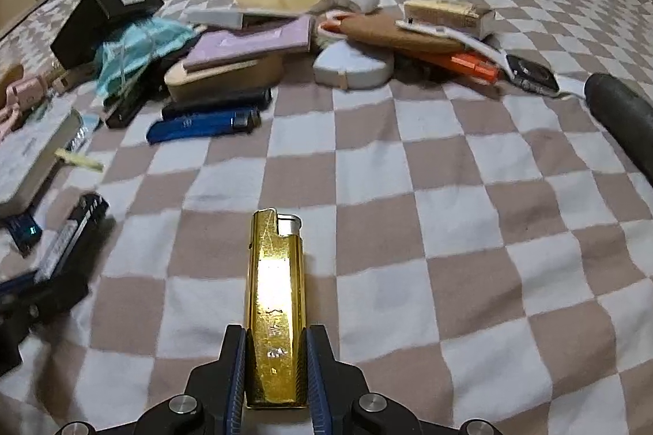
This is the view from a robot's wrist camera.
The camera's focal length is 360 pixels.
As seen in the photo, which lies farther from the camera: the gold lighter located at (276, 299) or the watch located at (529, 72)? the watch
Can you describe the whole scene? A shiny item stands out between the dark jaws of a gripper, above a cloth with a brown and white checked pattern. Many small objects are piled together toward the back, with a few more along the left side. Much of the cloth in the middle and on the right is clear.
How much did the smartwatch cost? The photo doesn't show what the watch cost, so I can't tell.
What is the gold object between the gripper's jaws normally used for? Making a small flame
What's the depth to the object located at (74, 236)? 0.168 meters
